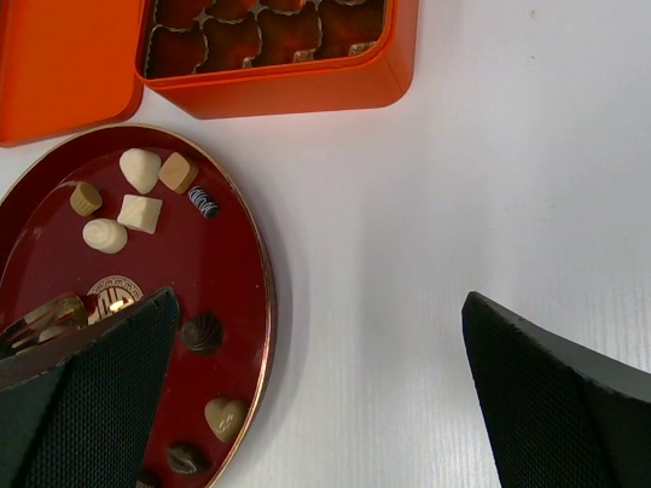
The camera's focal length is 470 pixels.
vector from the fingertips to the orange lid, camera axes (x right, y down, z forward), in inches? [-9.6, -7.0, 11.3]
